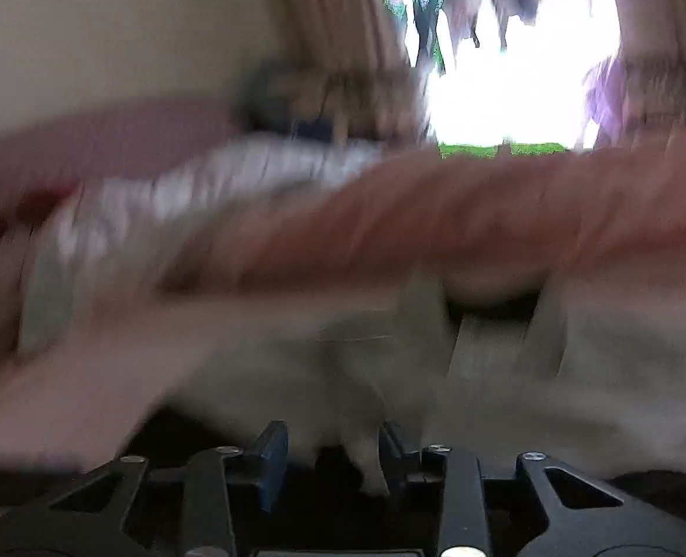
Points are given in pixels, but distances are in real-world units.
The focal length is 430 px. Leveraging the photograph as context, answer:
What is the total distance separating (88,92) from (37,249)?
3.840 feet

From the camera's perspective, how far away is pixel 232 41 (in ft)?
7.62

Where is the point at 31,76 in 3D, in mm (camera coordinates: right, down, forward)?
(-1201, -838, 1245)

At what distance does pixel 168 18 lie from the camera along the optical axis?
1865 mm

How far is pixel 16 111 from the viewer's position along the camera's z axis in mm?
1213

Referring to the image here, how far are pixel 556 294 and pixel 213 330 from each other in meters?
0.42

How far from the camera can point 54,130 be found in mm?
1257

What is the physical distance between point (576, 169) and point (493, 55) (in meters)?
2.71

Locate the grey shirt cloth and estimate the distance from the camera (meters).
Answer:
[509, 380], 0.307 meters

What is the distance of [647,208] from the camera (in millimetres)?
535

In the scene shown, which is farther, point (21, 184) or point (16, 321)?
point (21, 184)

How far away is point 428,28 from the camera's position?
9.188ft

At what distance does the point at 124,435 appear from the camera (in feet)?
1.24

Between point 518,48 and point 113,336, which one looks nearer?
point 113,336

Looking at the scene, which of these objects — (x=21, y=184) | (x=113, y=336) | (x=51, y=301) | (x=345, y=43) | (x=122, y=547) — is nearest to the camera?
(x=122, y=547)

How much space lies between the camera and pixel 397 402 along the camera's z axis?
31.2 cm

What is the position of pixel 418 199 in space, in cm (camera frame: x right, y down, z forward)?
(10.9, -11.6, 62.2)

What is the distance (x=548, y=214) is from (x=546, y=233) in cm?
3.0
